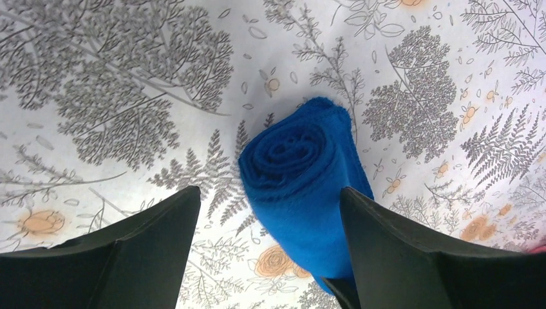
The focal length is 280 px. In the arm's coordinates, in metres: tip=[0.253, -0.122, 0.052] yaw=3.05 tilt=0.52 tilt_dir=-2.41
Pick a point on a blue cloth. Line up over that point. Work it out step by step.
Blue cloth: pixel (298, 160)
Where the gripper would land: (258, 176)
Gap right in the image ≈ 0.022 m
Gap up in the image ≈ 0.010 m
Image right, in the arm's axes = (cos(yaw), sin(yaw)) = (cos(3.05), sin(3.05)) = (-0.996, 0.091)
Image up, in the arm's axes = (-sin(yaw), cos(yaw)) = (-0.091, -0.996)
Move = gap right × image right + gap up × image up = 0.022 × (-0.996, 0.091) + 0.010 × (-0.091, -0.996) = (-0.023, -0.008) m
New position = tip + move = (0.253, -0.122) + (-0.023, -0.008) = (0.230, -0.130) m
Distance to move = √((-0.023)² + (-0.008)²) = 0.024 m
Already lined up (within 0.02 m)? 0.024 ≥ 0.02, so no
